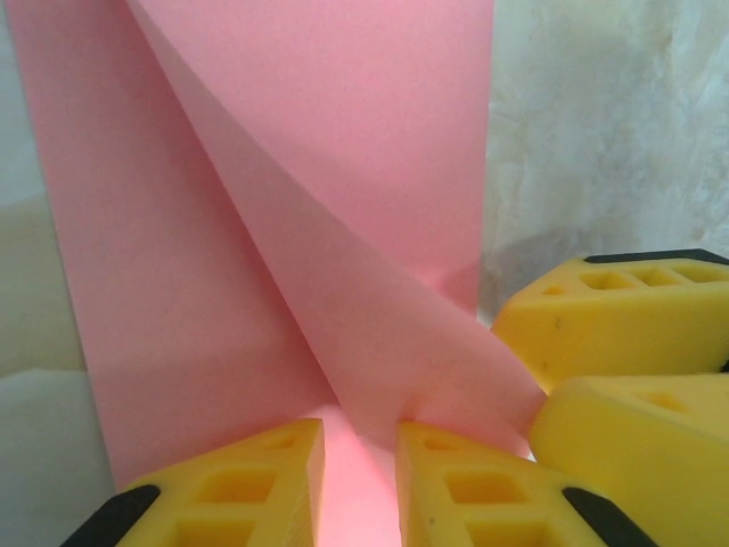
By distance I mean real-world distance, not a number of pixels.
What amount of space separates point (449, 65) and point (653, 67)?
0.113m

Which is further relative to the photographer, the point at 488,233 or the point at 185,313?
the point at 488,233

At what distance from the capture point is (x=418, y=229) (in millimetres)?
107

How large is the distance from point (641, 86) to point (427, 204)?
0.115m

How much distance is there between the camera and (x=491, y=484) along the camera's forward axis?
71mm

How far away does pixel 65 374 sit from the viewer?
69mm

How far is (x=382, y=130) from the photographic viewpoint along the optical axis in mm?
95

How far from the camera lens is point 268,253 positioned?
0.084 meters

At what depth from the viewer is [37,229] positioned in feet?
0.206

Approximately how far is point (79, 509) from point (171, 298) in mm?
39

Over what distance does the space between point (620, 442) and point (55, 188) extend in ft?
0.291

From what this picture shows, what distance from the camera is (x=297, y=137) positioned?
0.273ft

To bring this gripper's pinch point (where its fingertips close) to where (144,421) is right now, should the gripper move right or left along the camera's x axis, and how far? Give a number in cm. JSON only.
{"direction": "left", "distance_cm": 3.8}

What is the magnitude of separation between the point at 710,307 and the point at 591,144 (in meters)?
0.082

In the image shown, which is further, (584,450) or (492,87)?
(492,87)

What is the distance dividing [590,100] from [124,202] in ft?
0.463

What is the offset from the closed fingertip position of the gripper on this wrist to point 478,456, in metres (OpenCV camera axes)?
(0.019, -0.005, -0.021)

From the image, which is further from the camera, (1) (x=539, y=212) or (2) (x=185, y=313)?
(1) (x=539, y=212)

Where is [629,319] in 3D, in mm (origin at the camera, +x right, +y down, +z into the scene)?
(54, 8, 87)

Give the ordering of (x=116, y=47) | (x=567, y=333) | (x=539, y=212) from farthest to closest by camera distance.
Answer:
(x=539, y=212)
(x=567, y=333)
(x=116, y=47)

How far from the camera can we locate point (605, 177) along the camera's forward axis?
159mm

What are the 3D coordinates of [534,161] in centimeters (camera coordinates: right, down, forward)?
(5.2, -3.4, 13.1)

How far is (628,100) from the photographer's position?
0.158 metres

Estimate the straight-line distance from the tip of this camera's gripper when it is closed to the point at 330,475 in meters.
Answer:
0.019

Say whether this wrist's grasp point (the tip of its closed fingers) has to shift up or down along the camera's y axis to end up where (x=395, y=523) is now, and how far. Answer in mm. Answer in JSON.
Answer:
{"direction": "down", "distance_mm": 34}

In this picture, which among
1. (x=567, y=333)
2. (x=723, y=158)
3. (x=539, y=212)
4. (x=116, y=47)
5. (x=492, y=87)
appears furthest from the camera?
(x=723, y=158)

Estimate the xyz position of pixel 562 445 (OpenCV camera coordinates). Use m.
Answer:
(0.033, 0.027, 0.073)
